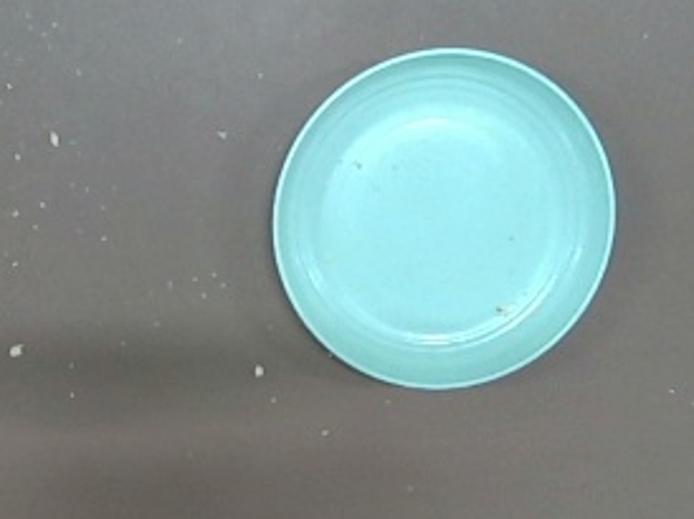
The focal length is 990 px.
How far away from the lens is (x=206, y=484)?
24.09 inches

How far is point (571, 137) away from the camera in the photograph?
591mm

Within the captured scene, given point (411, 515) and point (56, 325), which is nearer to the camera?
point (56, 325)

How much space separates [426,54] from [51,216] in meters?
0.238

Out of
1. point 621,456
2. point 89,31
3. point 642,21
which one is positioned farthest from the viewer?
point 621,456

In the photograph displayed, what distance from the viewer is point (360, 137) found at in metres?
0.585

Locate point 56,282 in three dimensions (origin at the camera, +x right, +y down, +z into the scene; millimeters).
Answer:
(-177, 14, 582)

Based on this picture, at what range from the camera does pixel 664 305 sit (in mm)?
629

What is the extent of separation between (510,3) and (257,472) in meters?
0.319

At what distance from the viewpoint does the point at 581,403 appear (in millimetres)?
632

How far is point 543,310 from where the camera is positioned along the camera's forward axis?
1.990ft

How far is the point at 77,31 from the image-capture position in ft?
1.848

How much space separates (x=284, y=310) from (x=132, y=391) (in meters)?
0.107

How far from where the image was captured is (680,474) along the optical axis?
647mm

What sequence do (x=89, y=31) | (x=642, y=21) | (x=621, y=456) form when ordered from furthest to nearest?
1. (x=621, y=456)
2. (x=642, y=21)
3. (x=89, y=31)

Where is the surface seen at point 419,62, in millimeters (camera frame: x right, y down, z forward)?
(39, -111, 572)

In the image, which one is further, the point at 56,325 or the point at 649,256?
the point at 649,256

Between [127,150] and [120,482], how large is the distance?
209 millimetres

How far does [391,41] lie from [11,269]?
263 mm

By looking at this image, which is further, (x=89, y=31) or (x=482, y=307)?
(x=482, y=307)

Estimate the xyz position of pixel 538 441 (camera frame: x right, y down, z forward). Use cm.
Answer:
(11.8, 11.5, 63.3)

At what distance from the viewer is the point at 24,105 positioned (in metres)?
0.565

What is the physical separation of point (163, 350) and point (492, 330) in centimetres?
20.1
